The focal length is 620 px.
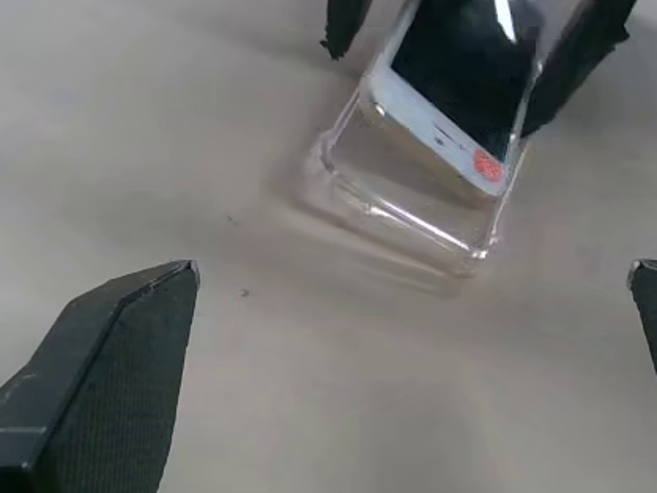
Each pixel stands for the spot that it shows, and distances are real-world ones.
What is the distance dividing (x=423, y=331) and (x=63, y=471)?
0.109 metres

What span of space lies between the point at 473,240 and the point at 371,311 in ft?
0.143

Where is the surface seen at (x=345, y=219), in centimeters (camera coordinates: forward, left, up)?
(18.1, -0.5, 0.8)

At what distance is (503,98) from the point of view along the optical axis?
0.212 metres

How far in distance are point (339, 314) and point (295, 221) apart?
0.033 meters

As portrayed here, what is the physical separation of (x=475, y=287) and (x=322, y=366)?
51mm

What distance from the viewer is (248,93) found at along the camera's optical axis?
211 millimetres

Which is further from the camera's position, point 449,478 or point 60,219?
point 60,219

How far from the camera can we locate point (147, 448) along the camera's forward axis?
0.258 ft

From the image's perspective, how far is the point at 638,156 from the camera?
0.223 metres

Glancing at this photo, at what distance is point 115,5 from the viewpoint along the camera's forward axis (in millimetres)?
231

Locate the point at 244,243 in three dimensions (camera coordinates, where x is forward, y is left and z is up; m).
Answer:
(0.169, 0.022, 0.001)

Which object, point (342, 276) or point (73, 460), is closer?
point (73, 460)

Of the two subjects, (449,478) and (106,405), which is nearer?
(106,405)

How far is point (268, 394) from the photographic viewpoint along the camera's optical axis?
0.453 ft

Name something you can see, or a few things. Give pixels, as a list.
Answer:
- clear plastic phone case [397,214]

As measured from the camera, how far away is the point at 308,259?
169 mm

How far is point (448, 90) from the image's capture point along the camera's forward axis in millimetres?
198
